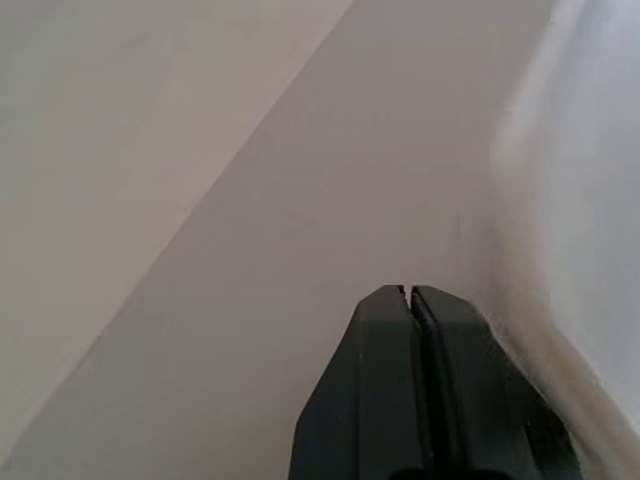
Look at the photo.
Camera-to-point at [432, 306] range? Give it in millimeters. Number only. 80
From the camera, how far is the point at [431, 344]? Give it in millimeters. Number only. 71
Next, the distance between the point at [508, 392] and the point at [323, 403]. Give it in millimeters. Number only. 22
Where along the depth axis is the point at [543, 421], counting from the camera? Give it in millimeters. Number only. 61
